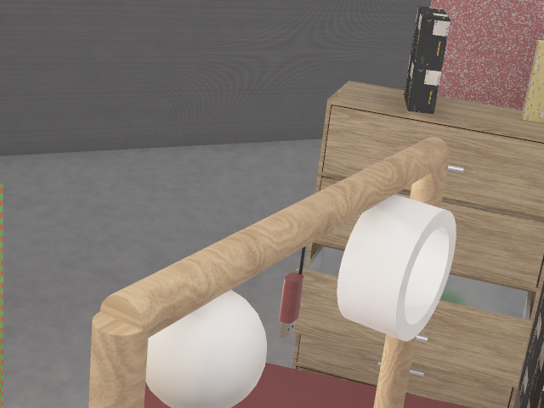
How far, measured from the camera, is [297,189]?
3.850 meters

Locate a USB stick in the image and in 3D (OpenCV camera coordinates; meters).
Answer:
(290, 303), at (0.012, 0.064, 0.578)

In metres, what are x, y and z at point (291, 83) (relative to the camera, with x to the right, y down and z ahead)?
(0.099, -0.595, 4.403)

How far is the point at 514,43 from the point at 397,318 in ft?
6.713

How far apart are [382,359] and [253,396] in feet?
1.482

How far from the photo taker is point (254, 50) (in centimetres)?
423.8

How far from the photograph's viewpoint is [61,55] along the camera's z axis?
3.811m

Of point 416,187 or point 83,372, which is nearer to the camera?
point 416,187

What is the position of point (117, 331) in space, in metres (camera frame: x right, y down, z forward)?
(-0.072, 0.060, 0.418)

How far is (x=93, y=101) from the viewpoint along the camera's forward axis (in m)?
3.953

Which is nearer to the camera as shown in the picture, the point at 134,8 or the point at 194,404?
the point at 194,404

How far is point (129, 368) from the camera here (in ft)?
1.386

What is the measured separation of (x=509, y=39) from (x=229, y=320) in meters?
2.222

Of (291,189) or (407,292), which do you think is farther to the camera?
(291,189)

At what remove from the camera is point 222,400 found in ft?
1.556

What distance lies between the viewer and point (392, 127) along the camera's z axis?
1910mm

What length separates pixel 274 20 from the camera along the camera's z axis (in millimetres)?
4228
